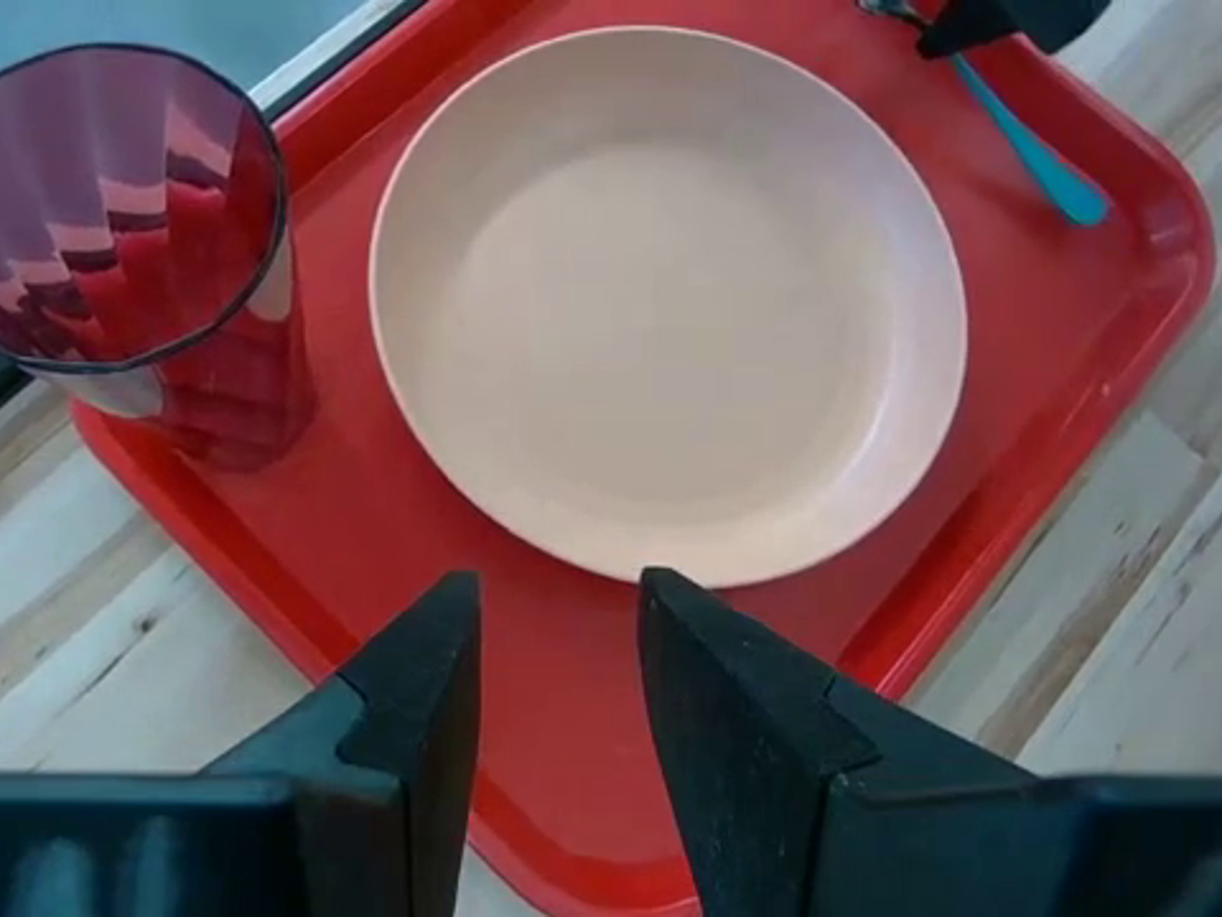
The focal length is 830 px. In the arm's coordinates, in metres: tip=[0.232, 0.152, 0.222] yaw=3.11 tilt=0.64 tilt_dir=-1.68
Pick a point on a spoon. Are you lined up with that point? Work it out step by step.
Spoon: pixel (1067, 189)
Going straight down, the gripper lands at: (490, 680)
Error right in the picture ≈ 0.287 m
Error up in the picture ≈ 0.235 m
Picture right, in the arm's axes = (cos(yaw), sin(yaw)) = (cos(3.11), sin(3.11)) = (-1.000, 0.032)
Picture up, in the arm's axes = (-sin(yaw), cos(yaw)) = (-0.032, -1.000)
Move = error right × picture right + error up × picture up = 0.287 × (-1.000, 0.032) + 0.235 × (-0.032, -1.000) = (-0.295, -0.226) m
Target = tip + move = (0.232, 0.152) + (-0.295, -0.226) = (-0.063, -0.074) m
Distance to move = √((-0.295)² + (-0.226)²) = 0.372 m
Lined up (within 0.02 m)? 0.372 ≥ 0.02, so no
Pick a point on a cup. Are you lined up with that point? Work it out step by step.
Cup: pixel (95, 192)
Going straight down, the gripper lands at: (490, 680)
Error right in the picture ≈ -0.123 m
Error up in the picture ≈ 0.134 m
Picture right, in the arm's axes = (cos(yaw), sin(yaw)) = (cos(3.11), sin(3.11)) = (-1.000, 0.032)
Picture up, in the arm's axes = (-sin(yaw), cos(yaw)) = (-0.032, -1.000)
Move = error right × picture right + error up × picture up = -0.123 × (-1.000, 0.032) + 0.134 × (-0.032, -1.000) = (0.119, -0.138) m
Target = tip + move = (0.232, 0.152) + (0.119, -0.138) = (0.351, 0.014) m
Distance to move = √(0.119² + (-0.138)²) = 0.182 m
Lined up (within 0.02 m)? 0.182 ≥ 0.02, so no
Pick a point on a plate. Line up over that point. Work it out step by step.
Plate: pixel (668, 289)
Going straight down, the gripper lands at: (490, 680)
Error right in the picture ≈ 0.080 m
Error up in the picture ≈ 0.171 m
Picture right, in the arm's axes = (cos(yaw), sin(yaw)) = (cos(3.11), sin(3.11)) = (-1.000, 0.032)
Picture up, in the arm's axes = (-sin(yaw), cos(yaw)) = (-0.032, -1.000)
Move = error right × picture right + error up × picture up = 0.080 × (-1.000, 0.032) + 0.171 × (-0.032, -1.000) = (-0.085, -0.168) m
Target = tip + move = (0.232, 0.152) + (-0.085, -0.168) = (0.147, -0.016) m
Distance to move = √((-0.085)² + (-0.168)²) = 0.188 m
Lined up before moving (within 0.02 m)? 0.188 ≥ 0.02, so no
